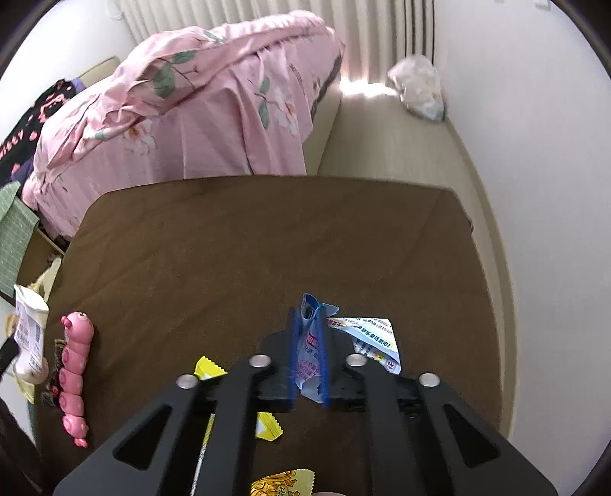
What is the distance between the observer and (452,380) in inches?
5.30

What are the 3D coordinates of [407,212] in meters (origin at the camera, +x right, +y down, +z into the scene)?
(0.102, -0.045, 0.221)

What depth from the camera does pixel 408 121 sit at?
1.20 metres

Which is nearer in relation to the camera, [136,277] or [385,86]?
[136,277]

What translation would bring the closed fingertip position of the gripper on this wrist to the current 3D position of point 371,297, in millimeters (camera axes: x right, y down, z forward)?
(49, -5, 47)

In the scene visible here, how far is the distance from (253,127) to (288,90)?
163 mm

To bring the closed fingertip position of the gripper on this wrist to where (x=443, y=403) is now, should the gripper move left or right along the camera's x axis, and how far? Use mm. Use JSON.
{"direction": "right", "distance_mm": 40}

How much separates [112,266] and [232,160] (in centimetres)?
23.5

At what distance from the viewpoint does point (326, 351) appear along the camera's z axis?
84mm

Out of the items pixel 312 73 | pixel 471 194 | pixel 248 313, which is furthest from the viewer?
pixel 471 194

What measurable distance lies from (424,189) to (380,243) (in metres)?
0.10

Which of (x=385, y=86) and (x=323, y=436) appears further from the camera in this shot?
(x=385, y=86)

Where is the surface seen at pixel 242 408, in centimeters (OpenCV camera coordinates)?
(-1.8, 4.2, 5.4)

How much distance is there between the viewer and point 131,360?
15.0cm

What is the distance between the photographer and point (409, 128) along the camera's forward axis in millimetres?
1158

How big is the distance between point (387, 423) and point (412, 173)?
42.54 inches

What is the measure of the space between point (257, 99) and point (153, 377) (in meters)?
0.40

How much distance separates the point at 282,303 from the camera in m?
0.18

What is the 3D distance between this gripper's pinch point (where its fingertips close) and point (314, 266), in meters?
0.07

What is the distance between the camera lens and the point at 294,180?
252 mm

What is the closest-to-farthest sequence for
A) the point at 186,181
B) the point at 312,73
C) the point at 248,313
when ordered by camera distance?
1. the point at 248,313
2. the point at 186,181
3. the point at 312,73

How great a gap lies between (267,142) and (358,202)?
21.5cm

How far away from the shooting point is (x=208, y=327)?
0.17 m

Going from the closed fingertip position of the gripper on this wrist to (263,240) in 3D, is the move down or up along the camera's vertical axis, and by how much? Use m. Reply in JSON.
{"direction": "up", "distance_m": 0.050}

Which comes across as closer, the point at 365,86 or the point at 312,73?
the point at 312,73

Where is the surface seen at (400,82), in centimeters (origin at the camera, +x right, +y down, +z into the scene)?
(60.1, -110.3, 111.0)

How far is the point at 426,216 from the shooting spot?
0.22 meters
